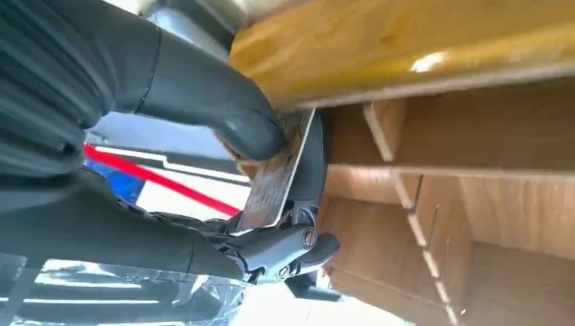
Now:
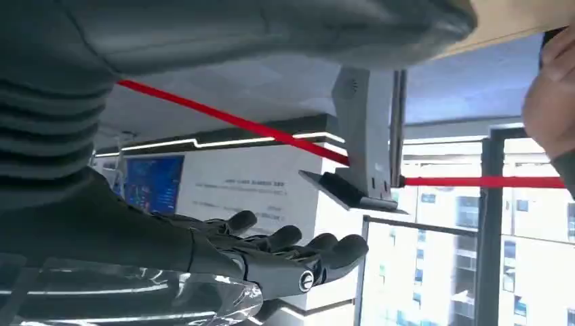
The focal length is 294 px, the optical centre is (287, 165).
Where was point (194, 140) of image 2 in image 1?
[164, 159]
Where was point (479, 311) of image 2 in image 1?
out of view
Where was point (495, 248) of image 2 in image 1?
out of view
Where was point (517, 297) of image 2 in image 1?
out of view
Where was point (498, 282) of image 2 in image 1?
out of view
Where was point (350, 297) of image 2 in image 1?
out of view
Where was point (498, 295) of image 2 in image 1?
out of view
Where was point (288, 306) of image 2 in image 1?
out of view
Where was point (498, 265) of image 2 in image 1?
out of view
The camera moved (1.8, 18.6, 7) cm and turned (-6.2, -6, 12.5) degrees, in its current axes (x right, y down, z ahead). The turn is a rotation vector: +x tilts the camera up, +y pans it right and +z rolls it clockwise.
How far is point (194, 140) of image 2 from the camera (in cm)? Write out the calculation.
In image 1: (164, 159)
Lens distortion: small
Corrected for the turn = (164, 159) rotated by (6.2, 6, -12.5) degrees = (196, 151)
Shift in y = 151 - 140 = 11 px
Pixels from centre = 151 - 165 = -14 px
Depth = (focal length · move down - pixels from centre · move ahead) / shift = (294 · 18.6 - (-14) · 7) / 11 = (5468.4 - (-98)) / 11 = 5566.4 / 11 = 506.0 cm
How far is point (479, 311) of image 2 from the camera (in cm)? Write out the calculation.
In image 1: out of view, so can't triangulate
Depth ≈ 259.1 cm
